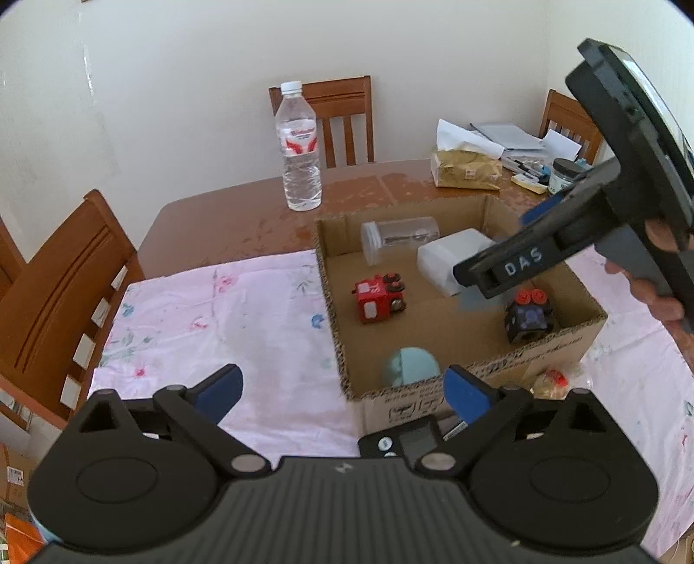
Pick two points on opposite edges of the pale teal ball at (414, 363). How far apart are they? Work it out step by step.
Physical span ≈ 4.6 cm
Edges: (384, 372), (434, 358)
Span in the image = √((434 − 384)² + (372 − 358)²) = 52 px
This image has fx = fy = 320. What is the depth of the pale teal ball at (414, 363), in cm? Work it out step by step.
Distance from the camera = focal length × physical span / span in the image = 320 × 4.6 / 52 = 28.3 cm
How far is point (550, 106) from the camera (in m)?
1.106
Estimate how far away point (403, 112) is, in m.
1.194
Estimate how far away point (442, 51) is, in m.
1.017
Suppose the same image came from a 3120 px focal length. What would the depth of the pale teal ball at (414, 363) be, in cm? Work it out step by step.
Distance from the camera = focal length × physical span / span in the image = 3120 × 4.6 / 52 = 276.0 cm
